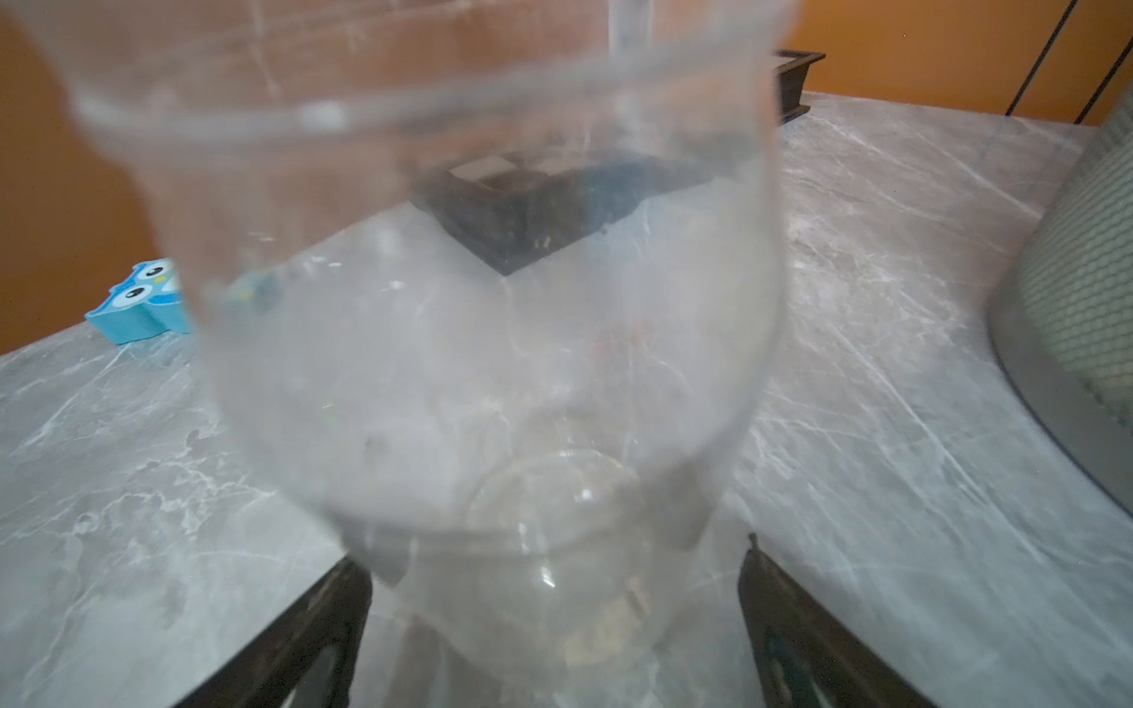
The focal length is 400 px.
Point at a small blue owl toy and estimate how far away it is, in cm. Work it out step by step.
Location: (143, 311)
Endpoints: (94, 309), (180, 295)
Size in the image = √((180 − 94)² + (309 − 295)²) = 87 px
Real size ≈ 4.1 cm
Distance from the camera = focal length × real size / size in the image = 400 × 4.1 / 87 = 18.9 cm
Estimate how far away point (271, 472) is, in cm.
14.4
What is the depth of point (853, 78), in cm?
36.8
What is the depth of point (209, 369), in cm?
18.5
